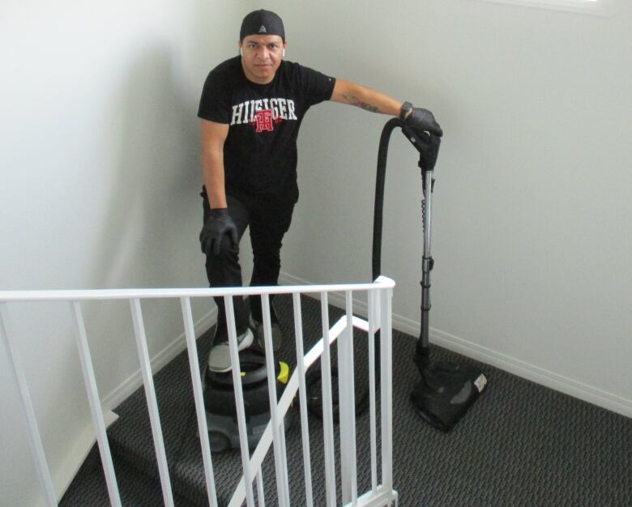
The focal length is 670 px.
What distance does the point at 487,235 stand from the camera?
2.57 meters

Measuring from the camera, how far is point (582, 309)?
8.18ft

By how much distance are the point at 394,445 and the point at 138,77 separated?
5.27 ft

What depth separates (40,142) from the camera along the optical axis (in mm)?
2021

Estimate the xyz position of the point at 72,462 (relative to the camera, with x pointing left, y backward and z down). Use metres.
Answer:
(0.90, -2.48, 0.77)

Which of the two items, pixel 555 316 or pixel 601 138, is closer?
pixel 601 138

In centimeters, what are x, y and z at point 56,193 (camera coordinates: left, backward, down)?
(82, -213, -19)

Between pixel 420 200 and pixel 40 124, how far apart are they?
1.41 metres

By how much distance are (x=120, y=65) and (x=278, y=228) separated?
2.86 feet

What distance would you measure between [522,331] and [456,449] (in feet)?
1.83

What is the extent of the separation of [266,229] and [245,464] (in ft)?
4.13

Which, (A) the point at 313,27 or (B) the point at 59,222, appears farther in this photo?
(A) the point at 313,27

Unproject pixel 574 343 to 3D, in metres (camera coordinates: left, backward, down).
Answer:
(-1.00, -2.58, 0.35)

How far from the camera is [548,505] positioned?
2248 mm

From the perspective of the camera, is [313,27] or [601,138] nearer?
[601,138]

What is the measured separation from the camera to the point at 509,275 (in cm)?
260

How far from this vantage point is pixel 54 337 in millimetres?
2295

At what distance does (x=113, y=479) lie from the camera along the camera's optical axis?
1487 millimetres

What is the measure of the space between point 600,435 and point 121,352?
1.86m

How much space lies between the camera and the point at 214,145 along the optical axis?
2.34 m

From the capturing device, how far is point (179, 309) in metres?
2.92
